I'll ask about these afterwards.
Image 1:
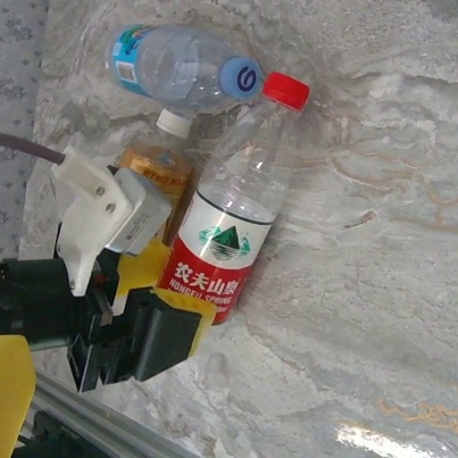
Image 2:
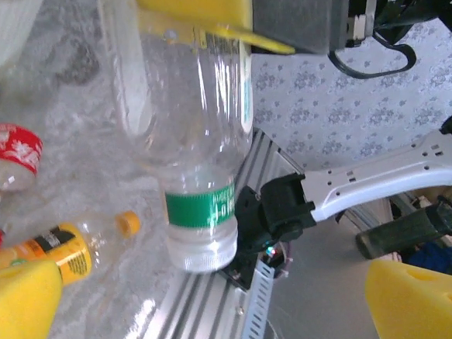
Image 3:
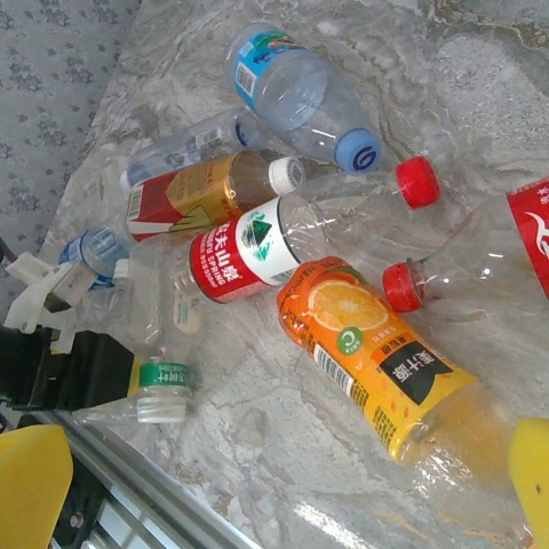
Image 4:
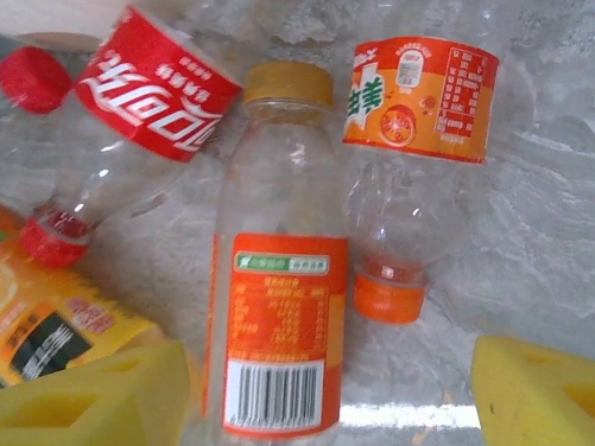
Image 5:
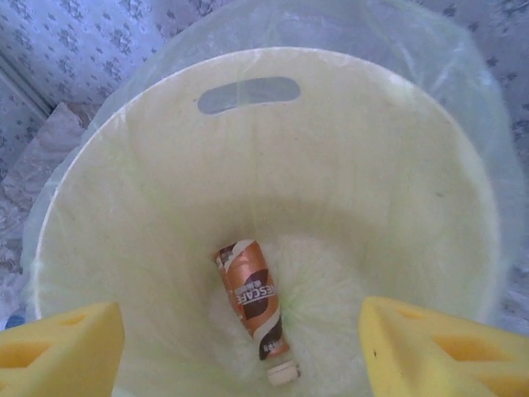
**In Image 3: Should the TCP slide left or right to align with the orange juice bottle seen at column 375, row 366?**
My answer: right.

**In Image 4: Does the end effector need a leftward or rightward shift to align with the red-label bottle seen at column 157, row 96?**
Left, as far as I can tell.

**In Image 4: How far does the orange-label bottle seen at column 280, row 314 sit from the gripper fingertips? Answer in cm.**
Distance is 8.2cm.

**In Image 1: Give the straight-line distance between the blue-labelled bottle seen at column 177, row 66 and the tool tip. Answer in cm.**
Distance is 32.6cm.

